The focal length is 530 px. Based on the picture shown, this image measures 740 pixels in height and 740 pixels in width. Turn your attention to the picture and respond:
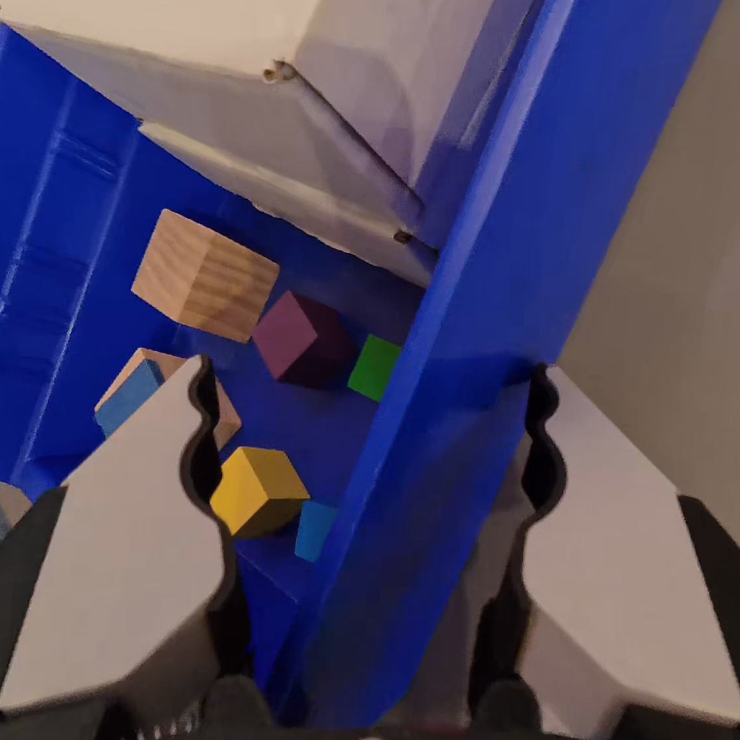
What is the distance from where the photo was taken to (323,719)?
0.395 ft

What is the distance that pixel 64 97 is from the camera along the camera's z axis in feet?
0.703

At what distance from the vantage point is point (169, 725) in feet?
0.210

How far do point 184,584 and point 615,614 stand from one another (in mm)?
57

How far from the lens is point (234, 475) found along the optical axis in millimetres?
202

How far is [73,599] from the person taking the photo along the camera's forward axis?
68mm

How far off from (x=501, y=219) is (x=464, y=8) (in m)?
0.046

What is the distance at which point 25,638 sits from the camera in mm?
63

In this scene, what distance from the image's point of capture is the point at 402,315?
200 millimetres

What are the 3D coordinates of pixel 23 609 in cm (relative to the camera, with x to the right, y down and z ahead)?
(-4.5, 3.1, 6.6)

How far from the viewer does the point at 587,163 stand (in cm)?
12.0

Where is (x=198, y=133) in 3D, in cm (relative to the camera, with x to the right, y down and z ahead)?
(-5.0, -6.8, 15.9)

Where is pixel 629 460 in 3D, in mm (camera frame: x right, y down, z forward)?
(47, 17, 94)

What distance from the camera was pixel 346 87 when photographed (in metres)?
0.099
